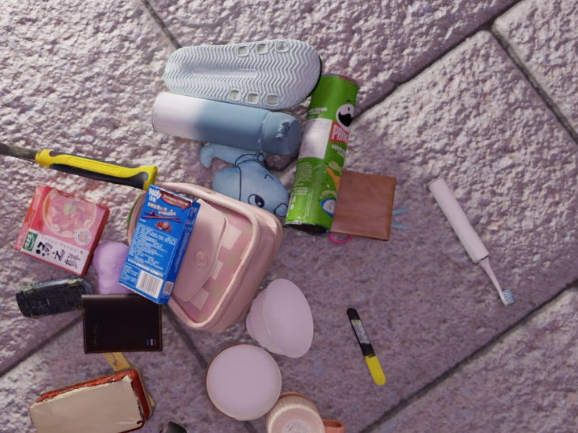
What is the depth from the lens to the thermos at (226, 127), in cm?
107.3
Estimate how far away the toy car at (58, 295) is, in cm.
111.6
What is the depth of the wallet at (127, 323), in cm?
110.4
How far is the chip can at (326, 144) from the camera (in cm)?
107.0
